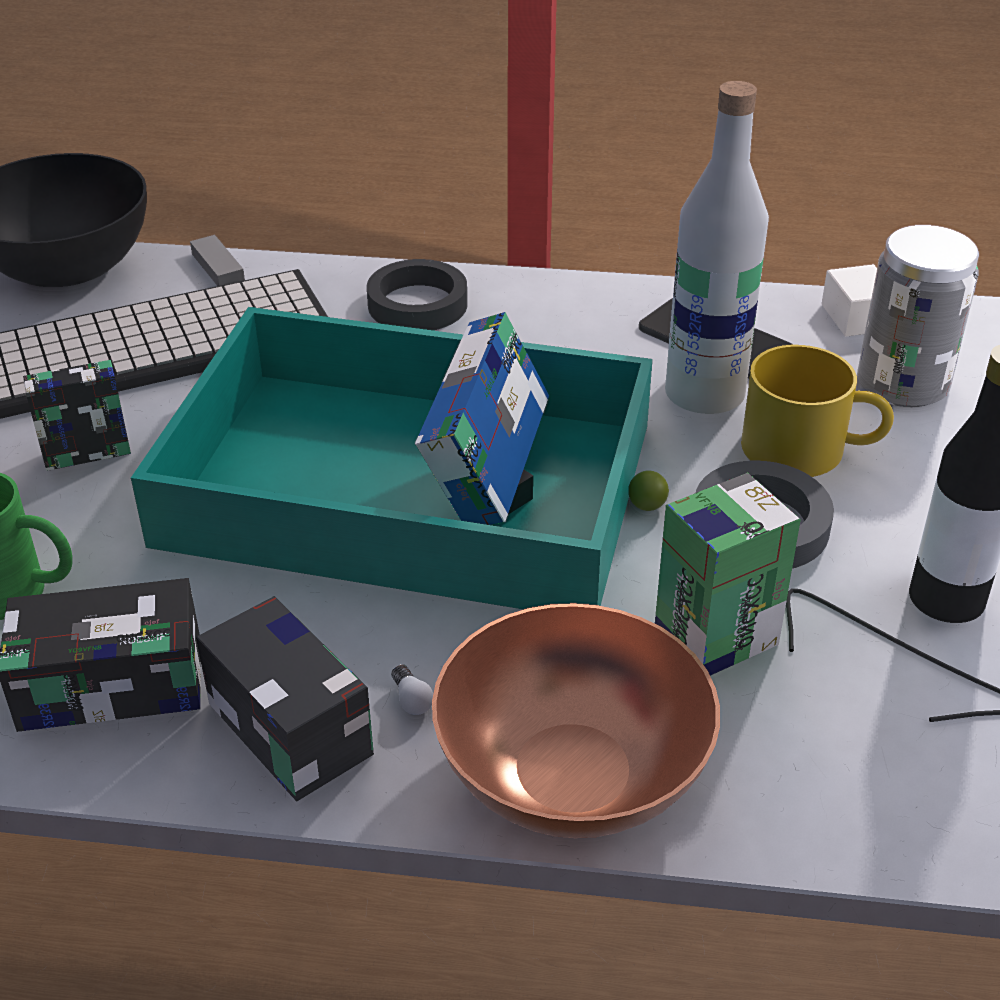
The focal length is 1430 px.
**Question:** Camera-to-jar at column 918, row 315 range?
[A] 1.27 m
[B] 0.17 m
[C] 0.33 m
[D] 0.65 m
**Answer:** [A]

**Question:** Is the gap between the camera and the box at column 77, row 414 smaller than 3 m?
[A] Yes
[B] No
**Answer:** [A]

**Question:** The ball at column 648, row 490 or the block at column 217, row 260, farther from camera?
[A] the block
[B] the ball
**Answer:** [A]

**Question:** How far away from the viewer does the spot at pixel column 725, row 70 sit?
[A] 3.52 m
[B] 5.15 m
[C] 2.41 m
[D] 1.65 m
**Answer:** [A]

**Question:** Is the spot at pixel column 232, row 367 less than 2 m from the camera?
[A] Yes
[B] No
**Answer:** [A]

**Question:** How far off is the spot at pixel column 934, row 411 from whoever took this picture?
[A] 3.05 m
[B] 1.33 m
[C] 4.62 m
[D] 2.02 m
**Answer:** [B]

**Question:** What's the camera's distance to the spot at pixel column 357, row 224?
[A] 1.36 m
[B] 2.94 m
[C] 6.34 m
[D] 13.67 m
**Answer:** [B]

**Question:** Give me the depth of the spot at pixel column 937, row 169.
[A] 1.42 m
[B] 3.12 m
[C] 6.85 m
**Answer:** [B]

